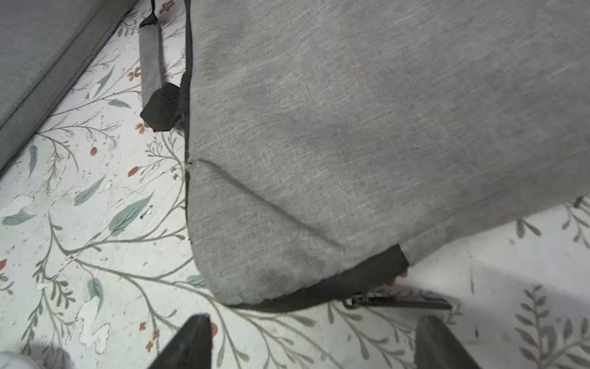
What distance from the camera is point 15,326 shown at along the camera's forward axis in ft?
0.720

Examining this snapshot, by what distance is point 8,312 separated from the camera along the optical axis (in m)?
0.226

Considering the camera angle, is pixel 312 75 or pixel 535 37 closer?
pixel 535 37

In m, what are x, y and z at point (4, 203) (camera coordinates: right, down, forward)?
(-0.212, 0.011, 0.278)

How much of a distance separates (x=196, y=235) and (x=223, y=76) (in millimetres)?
86

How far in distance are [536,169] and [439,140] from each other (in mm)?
31

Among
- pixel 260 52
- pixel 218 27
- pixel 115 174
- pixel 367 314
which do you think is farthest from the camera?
pixel 115 174

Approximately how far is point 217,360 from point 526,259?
13.1 cm

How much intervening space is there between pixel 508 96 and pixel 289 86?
0.092 m

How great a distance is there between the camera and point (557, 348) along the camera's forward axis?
0.121 meters

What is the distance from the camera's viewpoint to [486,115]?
12.3cm

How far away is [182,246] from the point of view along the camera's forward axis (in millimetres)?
198

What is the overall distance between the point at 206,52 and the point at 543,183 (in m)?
0.179

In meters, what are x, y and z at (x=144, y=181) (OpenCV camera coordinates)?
(-0.093, -0.003, 0.231)

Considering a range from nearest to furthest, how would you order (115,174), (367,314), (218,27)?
1. (367,314)
2. (218,27)
3. (115,174)

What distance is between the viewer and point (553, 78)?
0.117 meters

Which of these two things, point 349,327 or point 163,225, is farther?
point 163,225

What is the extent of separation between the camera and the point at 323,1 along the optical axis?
7.19 inches

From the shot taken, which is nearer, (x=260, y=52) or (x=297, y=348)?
(x=297, y=348)

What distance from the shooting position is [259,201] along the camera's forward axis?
145 millimetres

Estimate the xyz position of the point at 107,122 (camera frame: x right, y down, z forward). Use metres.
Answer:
(-0.142, -0.046, 0.276)

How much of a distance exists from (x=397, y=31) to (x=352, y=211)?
82 millimetres

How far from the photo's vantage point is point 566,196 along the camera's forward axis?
117mm
